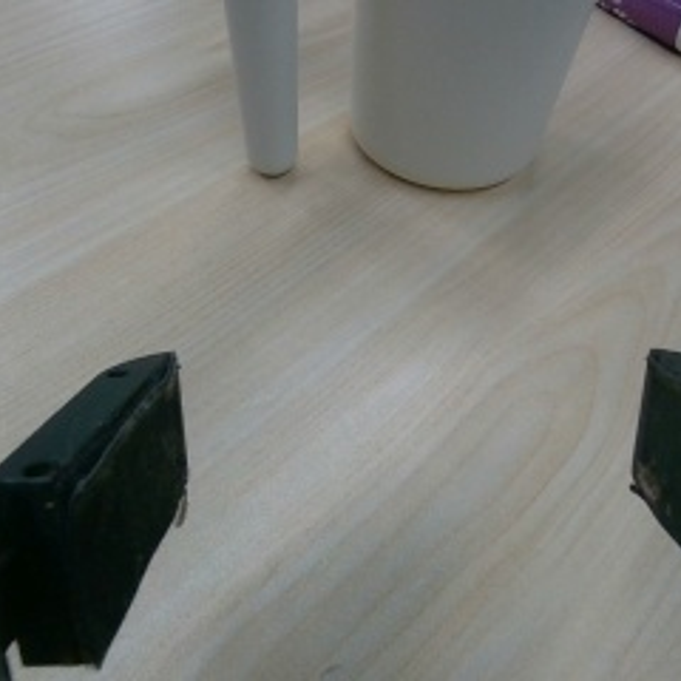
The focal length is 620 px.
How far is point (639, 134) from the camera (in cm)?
25.1
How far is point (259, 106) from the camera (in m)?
0.187
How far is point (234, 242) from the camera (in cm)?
19.2
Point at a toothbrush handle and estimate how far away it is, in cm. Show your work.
Pixel: (273, 97)
Edge pixels: (239, 87), (296, 87)
Size in pixels = 296 - 239 = 57 px
True size ≈ 1.7 cm
Depth = focal length · true size / size in pixels = 620 · 1.7 / 57 = 18.5 cm
